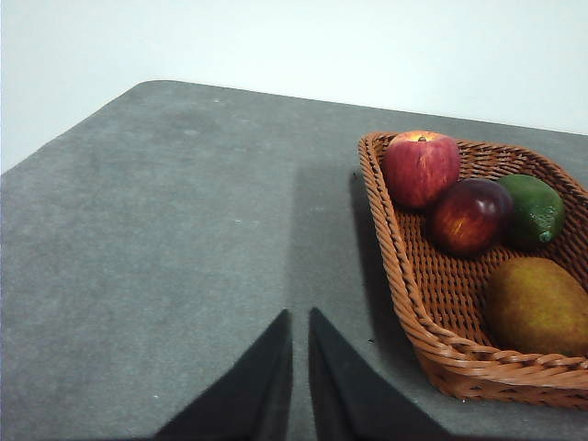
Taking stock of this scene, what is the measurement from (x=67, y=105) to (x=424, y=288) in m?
0.69

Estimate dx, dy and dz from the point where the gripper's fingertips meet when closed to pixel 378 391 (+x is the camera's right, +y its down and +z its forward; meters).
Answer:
(0.013, 0.002, -0.045)

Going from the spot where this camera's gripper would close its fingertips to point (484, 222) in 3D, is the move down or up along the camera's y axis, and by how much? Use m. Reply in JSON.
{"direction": "up", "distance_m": 0.028}

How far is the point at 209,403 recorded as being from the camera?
0.08m

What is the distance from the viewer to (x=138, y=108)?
581 millimetres

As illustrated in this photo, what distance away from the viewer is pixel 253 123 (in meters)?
0.59

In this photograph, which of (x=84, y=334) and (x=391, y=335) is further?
(x=391, y=335)

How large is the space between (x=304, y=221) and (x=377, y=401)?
31.3 cm

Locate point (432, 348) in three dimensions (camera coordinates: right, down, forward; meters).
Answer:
(0.063, 0.061, 0.200)

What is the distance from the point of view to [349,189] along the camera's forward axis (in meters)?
0.45

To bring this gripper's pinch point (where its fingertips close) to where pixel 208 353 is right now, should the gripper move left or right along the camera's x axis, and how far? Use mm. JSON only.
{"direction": "left", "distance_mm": 57}

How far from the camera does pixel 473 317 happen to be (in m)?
0.29

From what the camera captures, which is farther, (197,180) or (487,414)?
(197,180)

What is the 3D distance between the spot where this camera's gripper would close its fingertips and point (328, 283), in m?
0.20

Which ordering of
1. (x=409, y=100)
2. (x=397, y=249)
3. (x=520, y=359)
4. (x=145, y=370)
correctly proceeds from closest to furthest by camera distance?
(x=520, y=359), (x=145, y=370), (x=397, y=249), (x=409, y=100)

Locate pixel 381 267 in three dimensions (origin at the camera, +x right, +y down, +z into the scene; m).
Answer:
(0.066, 0.038, 0.341)

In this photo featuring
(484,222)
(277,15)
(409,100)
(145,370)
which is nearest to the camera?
(145,370)

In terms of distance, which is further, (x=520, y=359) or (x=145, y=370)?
(x=145, y=370)

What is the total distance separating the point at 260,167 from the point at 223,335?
0.813ft

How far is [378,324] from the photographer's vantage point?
0.943 feet

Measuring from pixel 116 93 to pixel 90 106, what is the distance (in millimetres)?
54

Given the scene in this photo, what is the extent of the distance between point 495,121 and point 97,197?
0.64 metres

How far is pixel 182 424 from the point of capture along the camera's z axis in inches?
2.77

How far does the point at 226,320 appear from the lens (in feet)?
0.90

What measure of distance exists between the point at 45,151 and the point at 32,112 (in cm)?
36.4

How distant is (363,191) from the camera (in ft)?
1.48

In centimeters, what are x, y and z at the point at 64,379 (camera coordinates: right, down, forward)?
(-12.6, 8.5, 22.5)
